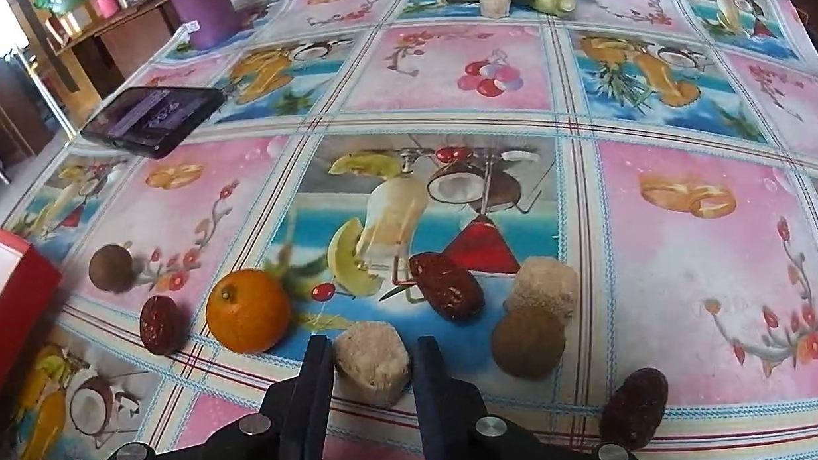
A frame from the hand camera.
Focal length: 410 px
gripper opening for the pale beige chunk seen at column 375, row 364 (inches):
0.8
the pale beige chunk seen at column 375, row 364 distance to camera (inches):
4.7
